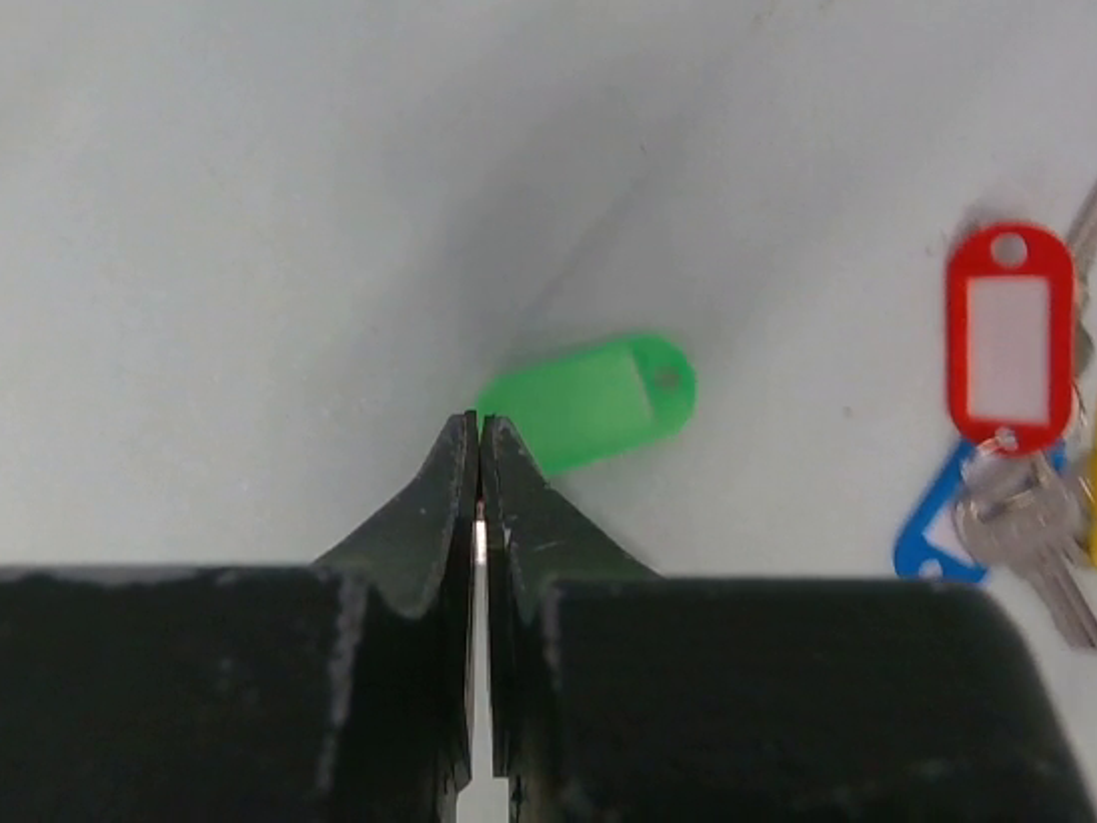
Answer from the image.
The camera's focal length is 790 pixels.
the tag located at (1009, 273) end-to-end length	4.9 centimeters
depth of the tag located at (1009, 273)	15.9 centimeters
